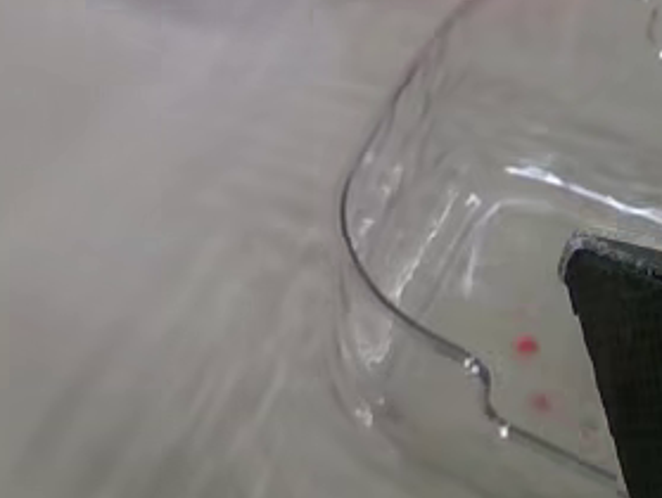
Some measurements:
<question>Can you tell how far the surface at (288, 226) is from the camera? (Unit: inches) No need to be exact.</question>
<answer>12 inches from the camera.</answer>
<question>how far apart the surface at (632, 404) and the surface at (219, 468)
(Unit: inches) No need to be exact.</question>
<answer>I'd say 7 inches.</answer>
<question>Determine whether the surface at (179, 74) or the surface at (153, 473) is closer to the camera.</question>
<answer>The surface at (153, 473).</answer>
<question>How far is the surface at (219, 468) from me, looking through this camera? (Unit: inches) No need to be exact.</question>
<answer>I'd estimate 10 inches.</answer>
